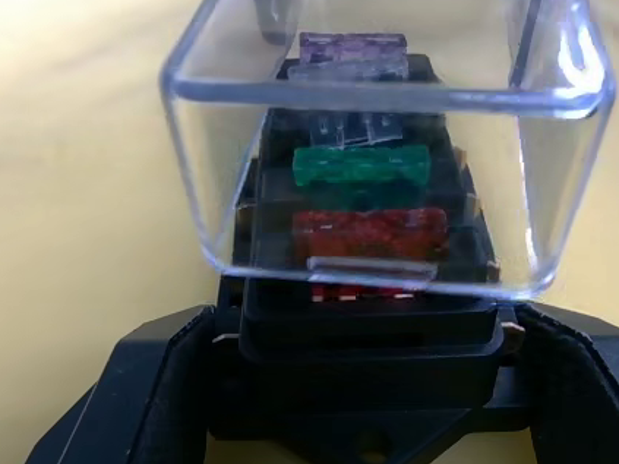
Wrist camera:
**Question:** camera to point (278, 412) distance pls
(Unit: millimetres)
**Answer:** Looks like 86 millimetres.

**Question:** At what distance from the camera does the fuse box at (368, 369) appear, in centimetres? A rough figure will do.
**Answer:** 8 centimetres or so.

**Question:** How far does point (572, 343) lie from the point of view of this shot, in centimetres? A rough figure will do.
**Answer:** It's 7 centimetres away.

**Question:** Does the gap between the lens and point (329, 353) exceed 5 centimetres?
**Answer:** yes

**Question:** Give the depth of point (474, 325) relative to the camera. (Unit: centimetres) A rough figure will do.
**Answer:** Estimated at 8 centimetres.

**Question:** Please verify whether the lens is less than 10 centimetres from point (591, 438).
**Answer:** yes

